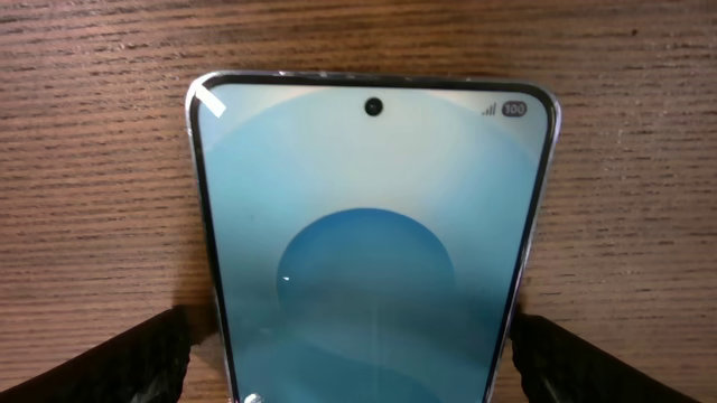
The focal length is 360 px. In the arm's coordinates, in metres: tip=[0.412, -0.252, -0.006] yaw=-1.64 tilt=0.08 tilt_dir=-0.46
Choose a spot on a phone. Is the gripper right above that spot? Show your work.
Phone: pixel (372, 172)
Where the gripper would land: (355, 330)
Gap right in the picture ≈ 0.004 m
Gap up in the picture ≈ 0.043 m
Picture right, in the arm's axes = (cos(yaw), sin(yaw)) = (cos(-1.64), sin(-1.64)) = (-0.069, -0.998)
Picture up, in the arm's axes = (-sin(yaw), cos(yaw)) = (0.998, -0.069)
Move = gap right · picture right + gap up · picture up = 0.004 · (-0.069, -0.998) + 0.043 · (0.998, -0.069) = (0.043, -0.007) m
Target = tip + move = (0.412, -0.252) + (0.043, -0.007) = (0.455, -0.259) m
Length of the move = √(0.043² + (-0.007)²) = 0.044 m
Lined up (within 0.02 m)? 0.044 ≥ 0.02, so no
